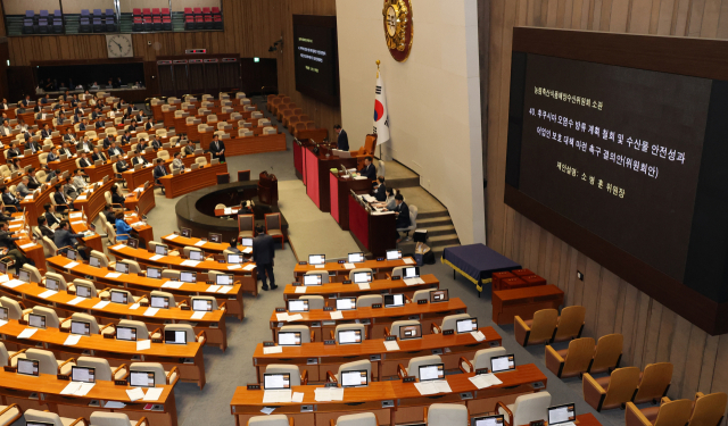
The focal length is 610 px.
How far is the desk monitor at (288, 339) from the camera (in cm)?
886.7
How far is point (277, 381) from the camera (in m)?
7.61
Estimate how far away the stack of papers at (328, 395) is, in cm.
750.0
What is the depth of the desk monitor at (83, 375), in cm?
796.1
